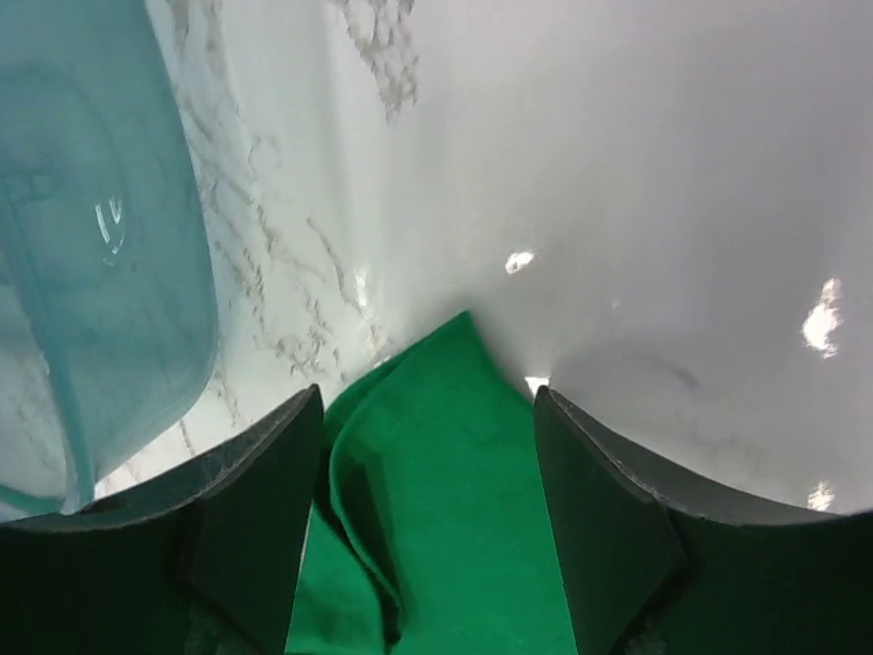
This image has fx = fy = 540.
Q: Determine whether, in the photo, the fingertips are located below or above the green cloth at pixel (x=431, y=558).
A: above
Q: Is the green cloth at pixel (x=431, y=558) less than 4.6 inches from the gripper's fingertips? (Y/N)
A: Y
